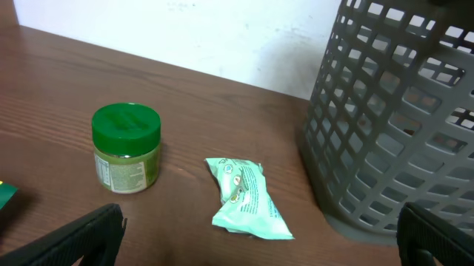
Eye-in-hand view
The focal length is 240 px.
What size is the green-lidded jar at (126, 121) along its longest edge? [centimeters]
9.9
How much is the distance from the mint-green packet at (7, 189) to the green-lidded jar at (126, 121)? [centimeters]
10.7
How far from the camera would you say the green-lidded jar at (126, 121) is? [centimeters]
24.4
